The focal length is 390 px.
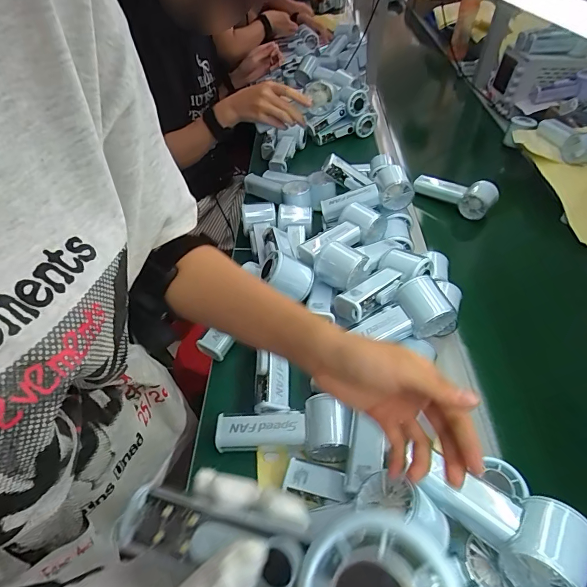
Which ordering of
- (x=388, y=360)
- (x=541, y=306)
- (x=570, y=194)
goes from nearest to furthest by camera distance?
1. (x=388, y=360)
2. (x=570, y=194)
3. (x=541, y=306)

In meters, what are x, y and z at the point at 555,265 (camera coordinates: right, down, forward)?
(0.534, -0.057, 0.792)

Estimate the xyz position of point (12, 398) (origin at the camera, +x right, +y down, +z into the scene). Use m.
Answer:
(-0.115, 0.043, 0.159)

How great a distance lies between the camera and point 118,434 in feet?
1.214

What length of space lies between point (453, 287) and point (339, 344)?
328mm

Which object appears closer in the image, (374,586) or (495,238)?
(374,586)

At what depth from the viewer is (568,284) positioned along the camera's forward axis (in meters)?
0.770

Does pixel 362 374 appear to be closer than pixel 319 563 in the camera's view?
No

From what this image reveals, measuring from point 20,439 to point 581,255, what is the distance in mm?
862

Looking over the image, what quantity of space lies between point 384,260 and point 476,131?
2.773ft

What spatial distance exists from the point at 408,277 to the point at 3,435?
1.485 ft

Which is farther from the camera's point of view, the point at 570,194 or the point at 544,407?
the point at 544,407

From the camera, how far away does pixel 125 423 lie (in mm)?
388

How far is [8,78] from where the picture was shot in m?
0.170

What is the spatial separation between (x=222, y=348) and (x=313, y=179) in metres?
0.380

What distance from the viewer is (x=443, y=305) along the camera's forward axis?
46.1 cm

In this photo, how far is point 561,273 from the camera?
0.785 m

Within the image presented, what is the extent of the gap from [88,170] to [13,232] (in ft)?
0.160

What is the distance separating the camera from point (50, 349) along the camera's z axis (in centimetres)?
17.1

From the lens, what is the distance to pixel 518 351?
971mm

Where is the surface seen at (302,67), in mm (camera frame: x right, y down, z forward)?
(23, -608, 1046)

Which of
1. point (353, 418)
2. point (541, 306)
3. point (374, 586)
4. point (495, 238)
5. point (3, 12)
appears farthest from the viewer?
point (495, 238)

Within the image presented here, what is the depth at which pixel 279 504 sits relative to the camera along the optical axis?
196 millimetres
